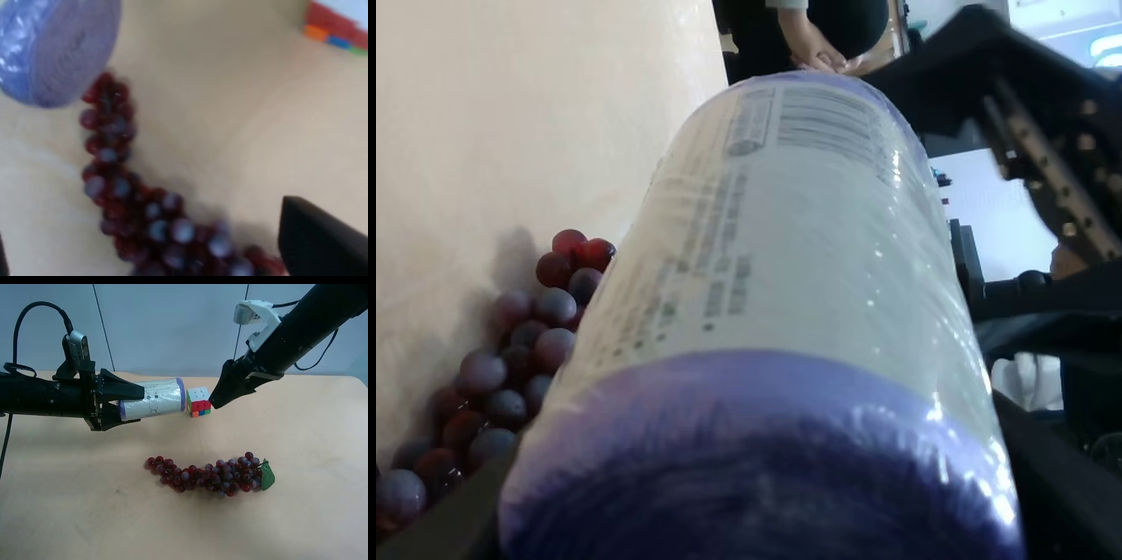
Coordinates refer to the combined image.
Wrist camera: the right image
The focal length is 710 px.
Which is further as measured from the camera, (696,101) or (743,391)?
(696,101)

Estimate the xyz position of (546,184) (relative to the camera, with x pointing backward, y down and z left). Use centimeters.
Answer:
(-38.6, -5.2, 11.1)

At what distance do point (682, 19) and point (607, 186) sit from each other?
0.850 ft

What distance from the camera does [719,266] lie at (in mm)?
85

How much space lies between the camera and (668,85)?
0.586m

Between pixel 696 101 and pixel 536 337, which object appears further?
pixel 696 101

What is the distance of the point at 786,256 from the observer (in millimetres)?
86

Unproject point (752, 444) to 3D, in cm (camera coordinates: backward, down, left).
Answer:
(-6.7, 1.5, 0.0)

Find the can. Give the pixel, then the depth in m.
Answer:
[784, 293], 0.080 m

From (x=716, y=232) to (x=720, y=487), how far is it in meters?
0.035

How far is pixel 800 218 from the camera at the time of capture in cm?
9.4

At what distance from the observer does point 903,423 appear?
70 mm

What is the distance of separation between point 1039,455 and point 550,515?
0.172 feet

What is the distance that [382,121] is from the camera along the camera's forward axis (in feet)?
0.916

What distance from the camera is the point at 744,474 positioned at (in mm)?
68

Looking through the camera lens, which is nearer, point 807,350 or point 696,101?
point 807,350

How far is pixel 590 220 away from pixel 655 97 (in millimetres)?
164

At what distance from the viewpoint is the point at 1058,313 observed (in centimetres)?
18.6
